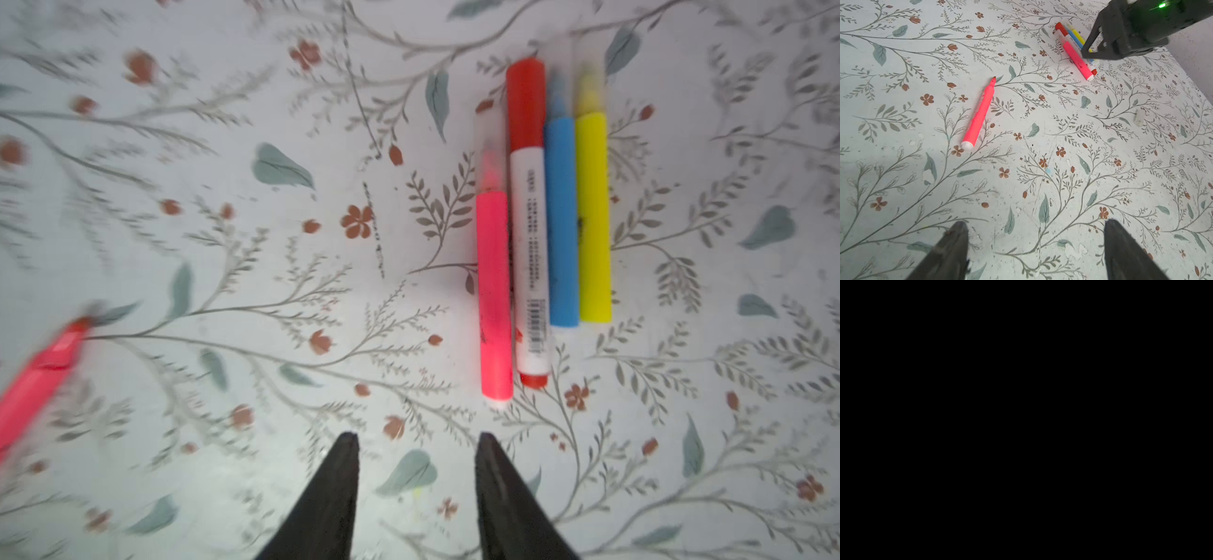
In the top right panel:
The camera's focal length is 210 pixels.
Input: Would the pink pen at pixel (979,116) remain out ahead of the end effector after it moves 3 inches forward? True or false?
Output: True.
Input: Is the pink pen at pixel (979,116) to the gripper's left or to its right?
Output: Left.
